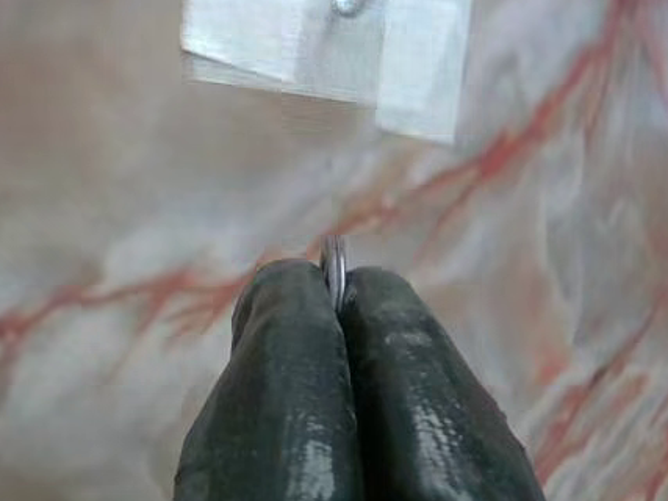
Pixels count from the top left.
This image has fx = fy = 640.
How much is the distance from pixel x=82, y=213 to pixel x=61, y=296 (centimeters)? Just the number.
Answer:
2.3
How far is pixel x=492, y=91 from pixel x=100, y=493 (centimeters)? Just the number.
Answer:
18.3
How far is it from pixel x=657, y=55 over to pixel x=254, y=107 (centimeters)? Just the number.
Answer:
18.6
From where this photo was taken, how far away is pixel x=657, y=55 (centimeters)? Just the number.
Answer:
26.8
